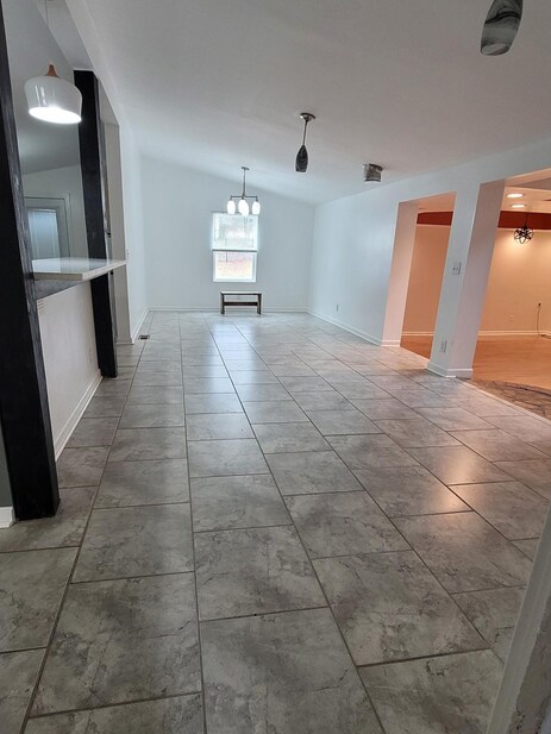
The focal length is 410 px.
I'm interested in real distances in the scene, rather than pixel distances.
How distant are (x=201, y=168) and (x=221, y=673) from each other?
306 inches

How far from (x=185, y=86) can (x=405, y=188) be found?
9.52 ft

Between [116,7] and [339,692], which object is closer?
[339,692]

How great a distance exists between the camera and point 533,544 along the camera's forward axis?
6.44 feet

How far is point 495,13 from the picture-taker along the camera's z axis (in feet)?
4.76

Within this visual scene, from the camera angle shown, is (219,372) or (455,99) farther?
(219,372)

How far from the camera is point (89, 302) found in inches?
141

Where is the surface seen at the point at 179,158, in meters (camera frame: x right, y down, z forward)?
(-1.69, -3.60, 7.11)

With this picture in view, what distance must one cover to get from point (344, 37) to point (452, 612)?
3.00 metres

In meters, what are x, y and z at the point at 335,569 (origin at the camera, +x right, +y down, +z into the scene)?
(0.24, 0.85, 1.70)

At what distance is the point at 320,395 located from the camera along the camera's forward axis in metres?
3.81

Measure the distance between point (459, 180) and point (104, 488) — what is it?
4.43 meters

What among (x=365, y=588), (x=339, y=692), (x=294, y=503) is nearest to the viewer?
(x=339, y=692)

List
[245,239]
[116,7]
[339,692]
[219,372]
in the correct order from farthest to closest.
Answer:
[245,239] → [219,372] → [116,7] → [339,692]

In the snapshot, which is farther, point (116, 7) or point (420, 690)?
point (116, 7)

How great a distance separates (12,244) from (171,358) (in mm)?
3225

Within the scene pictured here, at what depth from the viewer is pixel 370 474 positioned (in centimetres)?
247

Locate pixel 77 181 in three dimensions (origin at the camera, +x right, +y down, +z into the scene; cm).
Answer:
(-338, -315, 688)

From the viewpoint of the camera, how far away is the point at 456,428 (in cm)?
326

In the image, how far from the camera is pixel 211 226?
26.3ft

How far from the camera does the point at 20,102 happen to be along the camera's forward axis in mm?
4190

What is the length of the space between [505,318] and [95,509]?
824cm

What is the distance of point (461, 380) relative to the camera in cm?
462
